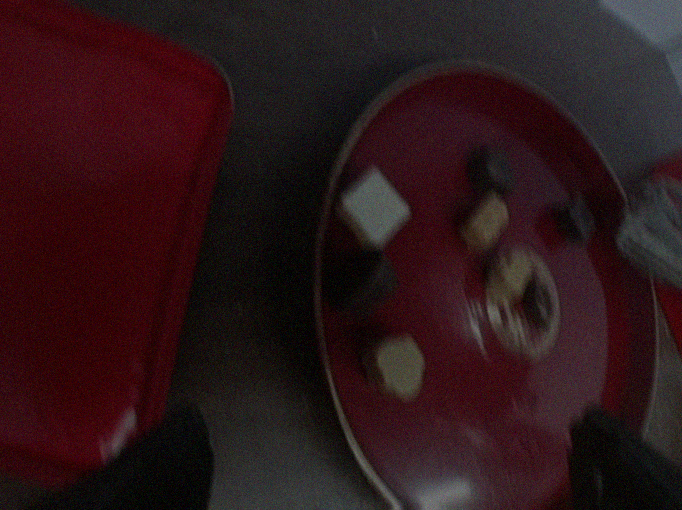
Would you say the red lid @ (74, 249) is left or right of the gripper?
I'm going with left.
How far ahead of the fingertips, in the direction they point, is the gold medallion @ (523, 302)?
Something like 6 inches.
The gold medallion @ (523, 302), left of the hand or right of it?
Right.
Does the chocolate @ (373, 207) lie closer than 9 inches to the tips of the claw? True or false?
True.
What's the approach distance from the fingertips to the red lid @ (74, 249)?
Estimated 2 inches.
